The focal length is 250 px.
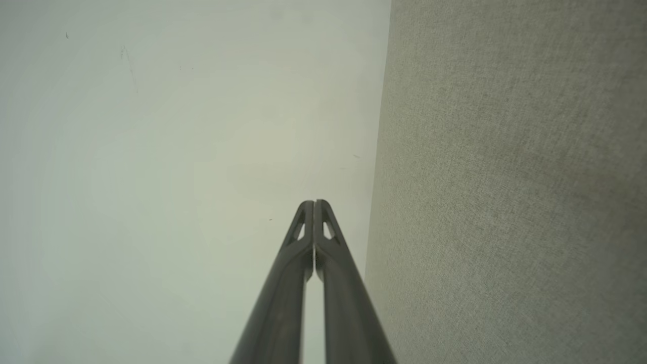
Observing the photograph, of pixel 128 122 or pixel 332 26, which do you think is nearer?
pixel 332 26

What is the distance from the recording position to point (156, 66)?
530 millimetres

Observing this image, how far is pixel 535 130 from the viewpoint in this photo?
140 mm

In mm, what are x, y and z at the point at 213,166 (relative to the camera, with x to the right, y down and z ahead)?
(-282, -39, 638)

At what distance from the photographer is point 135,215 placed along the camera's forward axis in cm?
69.8

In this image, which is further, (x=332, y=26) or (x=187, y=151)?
(x=187, y=151)

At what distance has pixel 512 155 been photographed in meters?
0.157

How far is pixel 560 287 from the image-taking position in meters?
0.129

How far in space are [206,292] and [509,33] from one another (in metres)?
0.989

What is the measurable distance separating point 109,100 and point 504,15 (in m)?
0.735

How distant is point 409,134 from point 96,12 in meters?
0.658

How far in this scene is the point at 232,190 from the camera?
67.3 cm

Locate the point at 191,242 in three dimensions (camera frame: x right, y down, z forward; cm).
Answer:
(-40.0, 18.8, 74.8)

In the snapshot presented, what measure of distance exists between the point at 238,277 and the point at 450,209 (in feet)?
2.532

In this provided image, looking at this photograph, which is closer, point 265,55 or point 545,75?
point 545,75

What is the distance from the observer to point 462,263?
8.25 inches

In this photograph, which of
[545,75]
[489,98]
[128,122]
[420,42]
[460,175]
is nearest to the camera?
[545,75]

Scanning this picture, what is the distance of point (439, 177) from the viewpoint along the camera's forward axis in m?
0.242

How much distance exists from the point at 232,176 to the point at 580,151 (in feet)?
2.125

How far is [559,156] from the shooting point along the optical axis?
5.02 inches

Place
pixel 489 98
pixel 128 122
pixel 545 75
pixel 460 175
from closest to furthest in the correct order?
pixel 545 75
pixel 489 98
pixel 460 175
pixel 128 122

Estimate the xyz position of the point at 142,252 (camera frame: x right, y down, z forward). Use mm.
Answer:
(-547, 216, 739)

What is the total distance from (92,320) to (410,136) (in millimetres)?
1066
